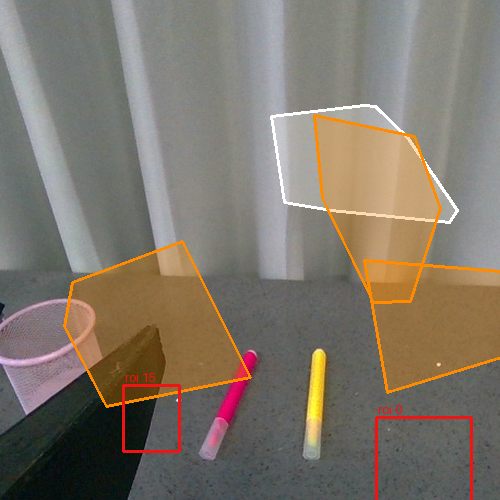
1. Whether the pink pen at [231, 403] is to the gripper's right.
no
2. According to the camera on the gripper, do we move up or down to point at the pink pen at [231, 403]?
Shift down.
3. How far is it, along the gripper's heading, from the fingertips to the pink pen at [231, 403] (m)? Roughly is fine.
0.22 m along the approach axis.
